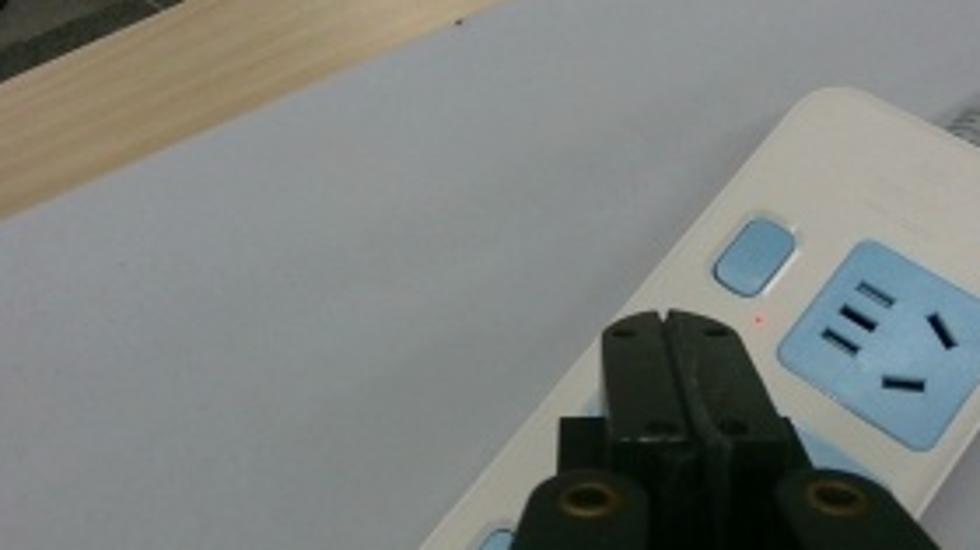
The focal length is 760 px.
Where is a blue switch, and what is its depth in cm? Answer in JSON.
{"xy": [750, 257], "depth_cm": 16.1}
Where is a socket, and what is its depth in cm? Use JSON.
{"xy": [901, 334], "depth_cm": 14.9}
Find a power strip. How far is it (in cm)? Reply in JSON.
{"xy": [890, 232], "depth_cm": 15.8}
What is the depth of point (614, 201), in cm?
20.8
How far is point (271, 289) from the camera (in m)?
0.214
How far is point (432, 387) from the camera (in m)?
0.194
